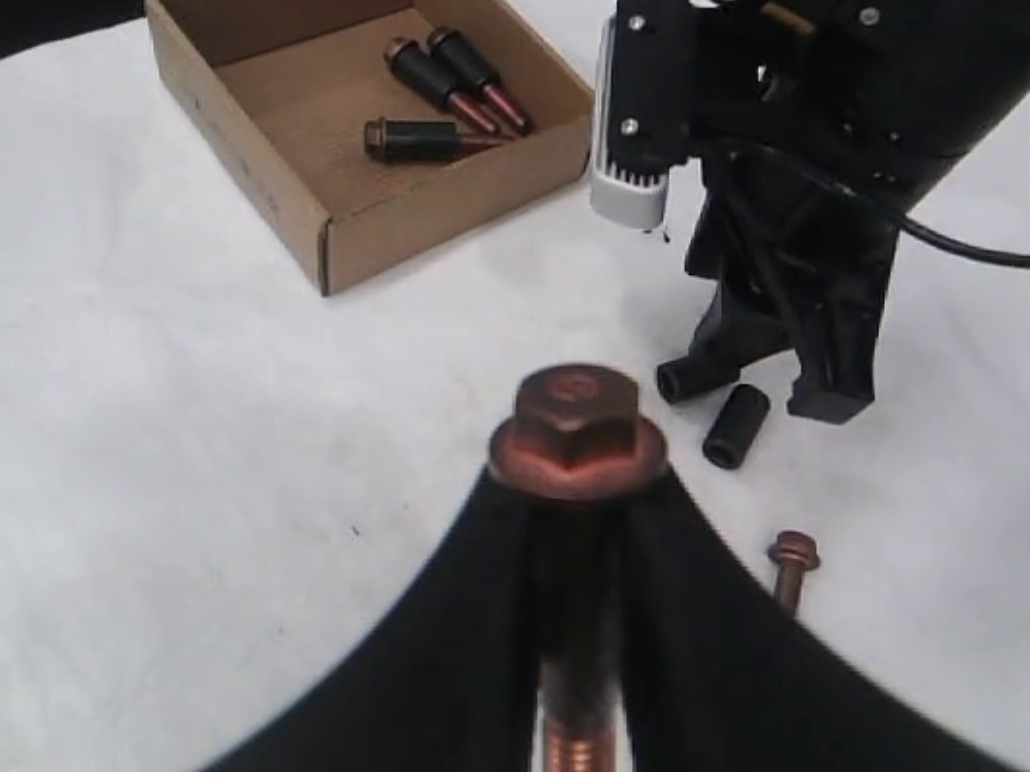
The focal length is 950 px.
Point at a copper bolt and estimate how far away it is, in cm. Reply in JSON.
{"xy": [794, 553], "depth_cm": 37.8}
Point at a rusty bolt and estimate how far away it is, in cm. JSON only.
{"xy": [575, 441], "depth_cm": 10.1}
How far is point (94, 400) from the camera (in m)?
0.369
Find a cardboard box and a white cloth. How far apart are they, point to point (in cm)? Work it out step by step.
Cardboard box: pixel (268, 53), depth: about 50.2 cm
White cloth: pixel (191, 495), depth: about 35.4 cm
Difference across the image: about 19.6 cm
Depth difference = 50.2 - 35.4 = 14.8 cm
Total distance = sqrt(difference across the image^2 + depth difference^2) = sqrt(19.6^2 + 14.8^2) = 24.6 cm
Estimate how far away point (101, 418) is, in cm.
36.6
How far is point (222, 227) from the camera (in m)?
0.429
